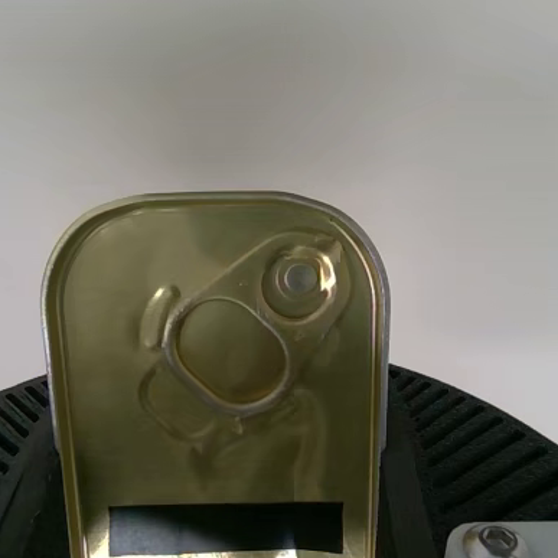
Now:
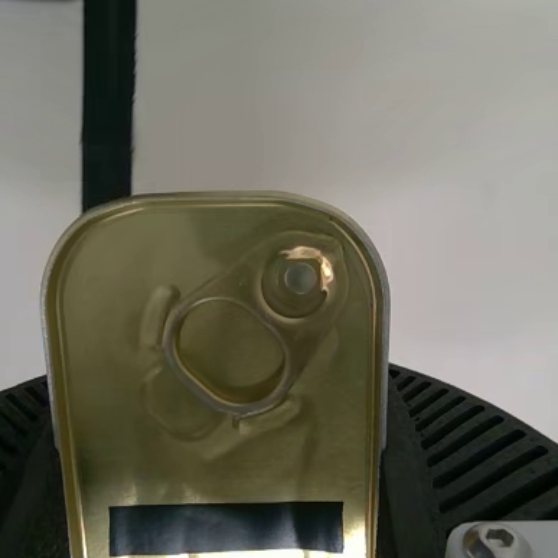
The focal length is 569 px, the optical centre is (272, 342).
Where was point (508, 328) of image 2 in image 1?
out of view
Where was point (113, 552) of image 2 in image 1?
moved
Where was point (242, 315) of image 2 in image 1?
moved
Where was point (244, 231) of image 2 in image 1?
moved
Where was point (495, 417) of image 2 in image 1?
on the gripper
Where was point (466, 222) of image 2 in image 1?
out of view
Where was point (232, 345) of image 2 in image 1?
moved
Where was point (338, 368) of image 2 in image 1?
moved
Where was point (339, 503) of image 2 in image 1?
moved
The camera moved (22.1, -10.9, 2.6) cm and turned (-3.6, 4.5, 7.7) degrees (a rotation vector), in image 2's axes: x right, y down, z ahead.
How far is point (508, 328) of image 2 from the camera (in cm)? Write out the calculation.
Match in image 1: out of view, so can't triangulate
Estimated depth: about 22.5 cm
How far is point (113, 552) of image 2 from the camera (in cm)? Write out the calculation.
Match in image 1: it moved, so can't triangulate
Estimated depth: about 9.3 cm
